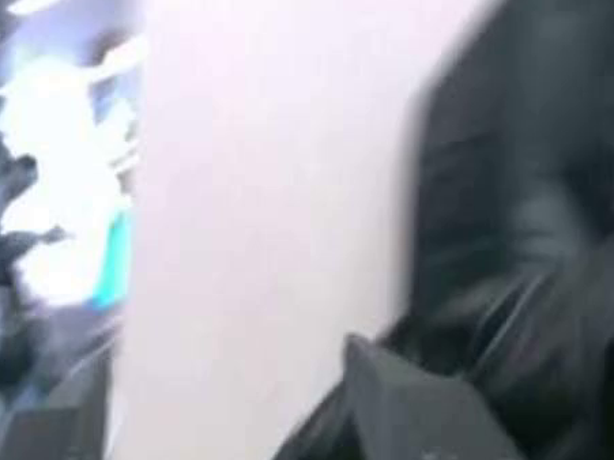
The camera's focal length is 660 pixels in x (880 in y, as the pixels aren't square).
What depth does the camera see the spot at pixel column 362, row 184 at? [inches] Format: JSON

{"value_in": 25}

What distance separates the spot at pixel column 432, row 6 from the camera? [inches] Format: JSON

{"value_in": 24}

Give me the depth of the spot at pixel column 334, row 212. [inches] Format: JSON

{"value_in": 25}

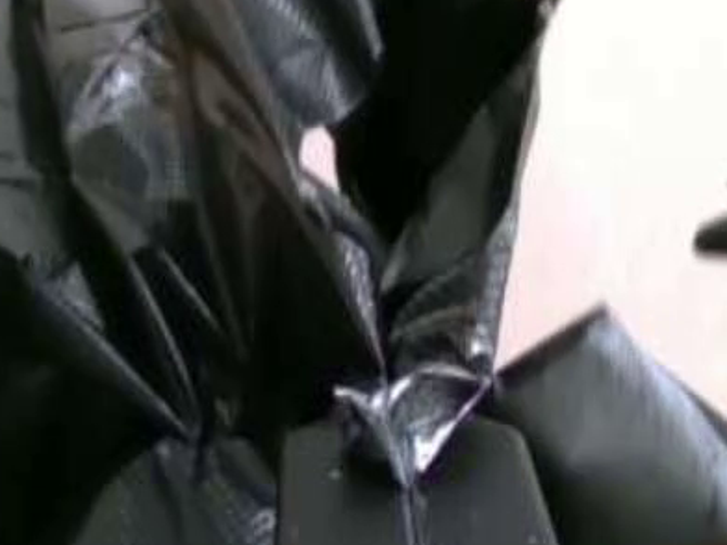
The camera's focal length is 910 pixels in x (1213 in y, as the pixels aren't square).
What depth does the camera see the spot at pixel column 670, row 34 at? [inches] Format: JSON

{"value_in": 19}

What distance separates the spot at pixel column 234, row 236 from the camera? [inches] Format: JSON

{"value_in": 6}

Give me the depth of the spot at pixel column 25, row 330. [inches] Format: JSON

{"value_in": 6}

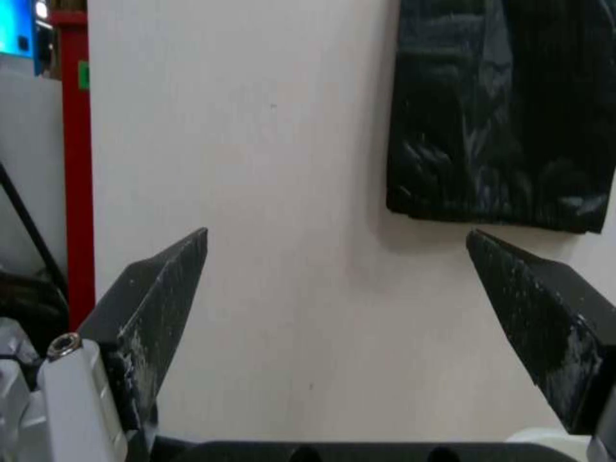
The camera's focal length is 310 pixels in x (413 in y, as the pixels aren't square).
What depth does the camera see the spot at pixel column 613, row 196 at? [inches] Format: JSON

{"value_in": 17}

What distance separates the spot at pixel column 508, row 135 from the camera? [inches] Format: JSON

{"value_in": 15}

Give me the depth of the spot at pixel column 316, row 371. [inches] Format: JSON

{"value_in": 19}

